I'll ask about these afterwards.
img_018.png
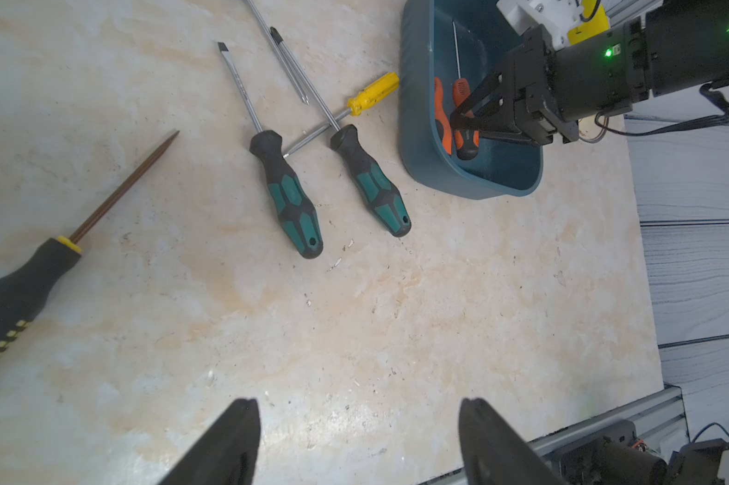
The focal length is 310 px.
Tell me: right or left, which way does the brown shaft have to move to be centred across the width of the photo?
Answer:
right
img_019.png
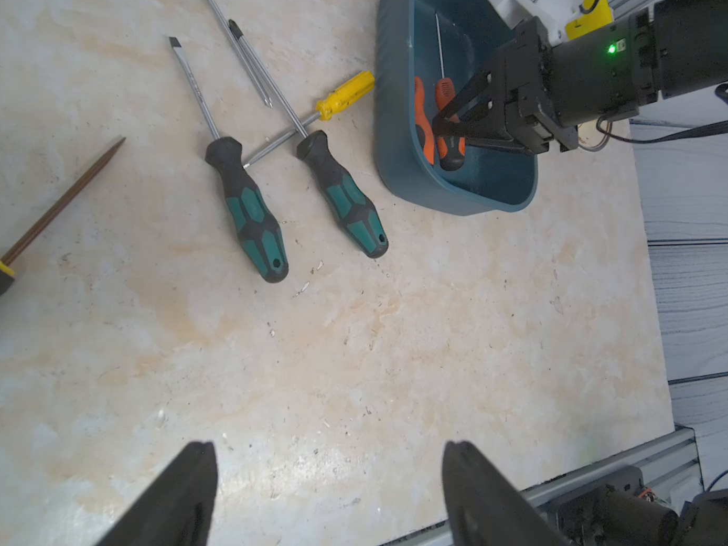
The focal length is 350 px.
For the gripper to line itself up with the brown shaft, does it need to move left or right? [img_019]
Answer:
left
